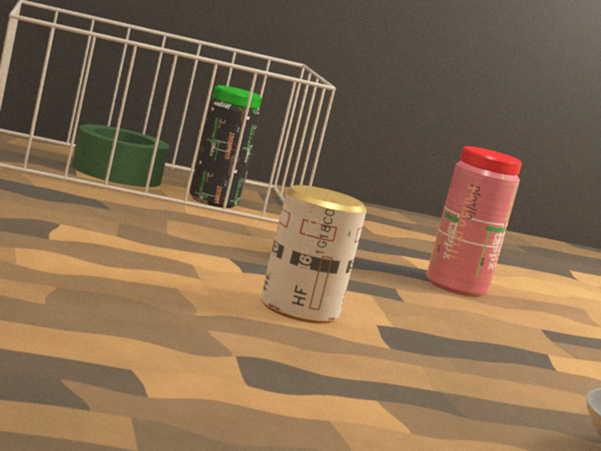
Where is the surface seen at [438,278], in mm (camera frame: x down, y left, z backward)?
(57, -149, -1440)

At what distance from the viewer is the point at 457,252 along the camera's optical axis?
142.6cm

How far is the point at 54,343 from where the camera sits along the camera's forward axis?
3.158 ft

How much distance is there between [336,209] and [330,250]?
0.037m

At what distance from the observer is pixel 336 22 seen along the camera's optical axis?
179.5 cm

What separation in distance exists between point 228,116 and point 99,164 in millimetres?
165

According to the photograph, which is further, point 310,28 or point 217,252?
point 310,28

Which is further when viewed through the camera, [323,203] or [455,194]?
[455,194]

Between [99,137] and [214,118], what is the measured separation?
5.47 inches

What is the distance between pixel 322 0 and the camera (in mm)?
1784

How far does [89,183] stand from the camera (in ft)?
4.998

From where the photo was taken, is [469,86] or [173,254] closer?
[173,254]

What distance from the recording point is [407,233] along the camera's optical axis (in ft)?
5.627

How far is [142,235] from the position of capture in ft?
4.439

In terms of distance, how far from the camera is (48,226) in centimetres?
129.6

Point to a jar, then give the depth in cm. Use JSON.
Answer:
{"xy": [224, 146], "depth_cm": 156.3}

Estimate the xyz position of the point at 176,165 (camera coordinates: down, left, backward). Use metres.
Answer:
(-0.079, 0.164, -1.761)

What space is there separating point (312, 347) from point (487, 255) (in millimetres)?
379
